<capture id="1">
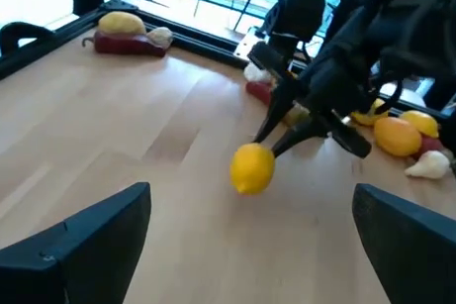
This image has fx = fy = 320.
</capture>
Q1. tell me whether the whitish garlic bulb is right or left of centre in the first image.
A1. right

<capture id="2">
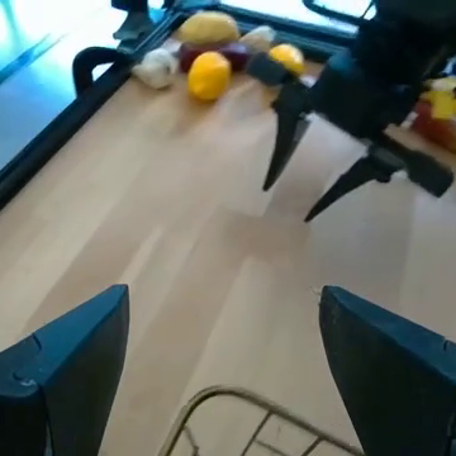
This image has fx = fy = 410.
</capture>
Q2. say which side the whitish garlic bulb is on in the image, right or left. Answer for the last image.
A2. left

